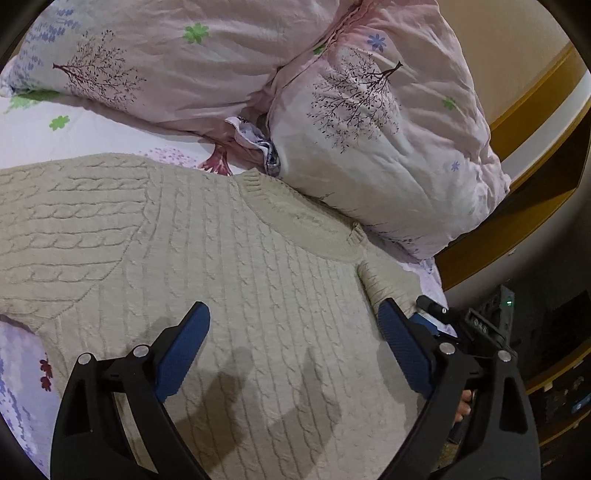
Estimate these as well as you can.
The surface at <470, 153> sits 28 centimetres from the camera.
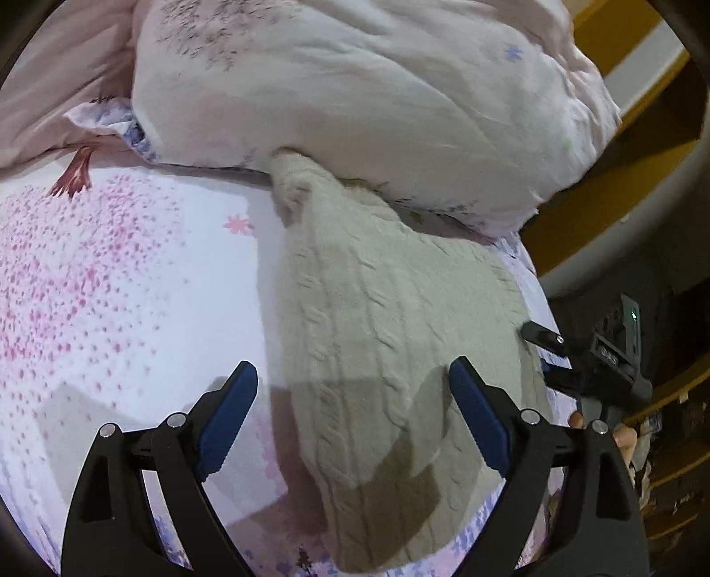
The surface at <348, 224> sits 15 centimetres from the camera.
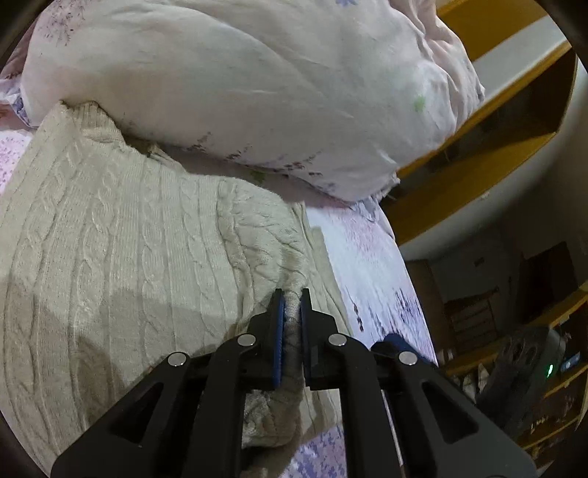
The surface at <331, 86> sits 15 centimetres from the camera.
